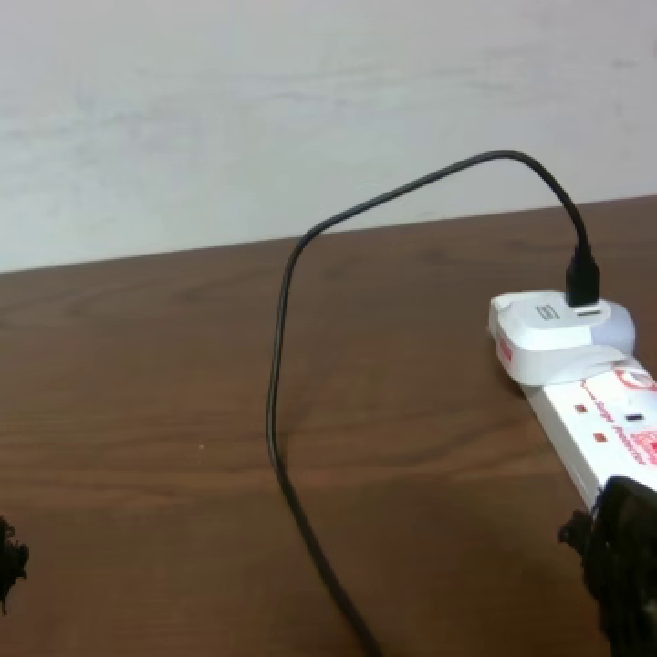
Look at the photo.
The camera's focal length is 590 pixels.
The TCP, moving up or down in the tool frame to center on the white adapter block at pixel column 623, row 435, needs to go 10.0 centimeters down.
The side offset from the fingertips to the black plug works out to 16.8 centimeters right.
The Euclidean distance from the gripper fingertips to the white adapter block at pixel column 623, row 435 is 26.2 centimeters.
